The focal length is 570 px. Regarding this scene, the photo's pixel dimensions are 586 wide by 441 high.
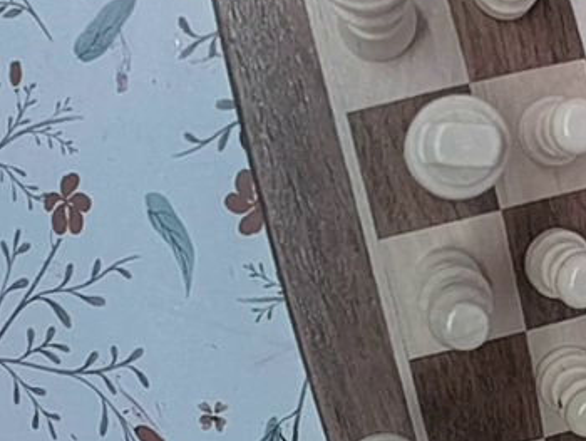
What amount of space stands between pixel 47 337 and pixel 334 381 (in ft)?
0.340

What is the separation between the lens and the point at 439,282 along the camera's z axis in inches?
4.92

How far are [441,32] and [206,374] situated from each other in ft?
0.390

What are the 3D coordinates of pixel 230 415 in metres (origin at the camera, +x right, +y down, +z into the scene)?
(-0.021, 0.060, 0.172)

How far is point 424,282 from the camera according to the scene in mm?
130

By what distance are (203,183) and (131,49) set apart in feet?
0.157

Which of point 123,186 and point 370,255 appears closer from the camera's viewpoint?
point 370,255

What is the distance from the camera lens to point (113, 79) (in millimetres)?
168

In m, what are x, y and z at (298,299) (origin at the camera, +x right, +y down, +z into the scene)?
(0.001, 0.019, 0.139)

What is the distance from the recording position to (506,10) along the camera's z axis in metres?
0.116

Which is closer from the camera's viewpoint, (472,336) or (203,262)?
(472,336)

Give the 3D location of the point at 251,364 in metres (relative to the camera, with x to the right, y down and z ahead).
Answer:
(-0.013, 0.043, 0.168)

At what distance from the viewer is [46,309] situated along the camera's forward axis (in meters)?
0.180

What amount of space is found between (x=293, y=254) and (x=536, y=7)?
0.083 m

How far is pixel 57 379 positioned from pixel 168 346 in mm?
47

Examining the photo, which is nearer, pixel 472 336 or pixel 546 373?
pixel 472 336

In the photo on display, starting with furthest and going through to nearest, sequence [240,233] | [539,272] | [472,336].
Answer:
[240,233]
[539,272]
[472,336]

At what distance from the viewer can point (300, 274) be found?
0.138 m

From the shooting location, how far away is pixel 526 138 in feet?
0.397

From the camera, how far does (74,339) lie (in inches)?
7.06

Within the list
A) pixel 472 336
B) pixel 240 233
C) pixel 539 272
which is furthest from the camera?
pixel 240 233

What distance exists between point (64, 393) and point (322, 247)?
0.368ft

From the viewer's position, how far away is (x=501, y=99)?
0.124 m
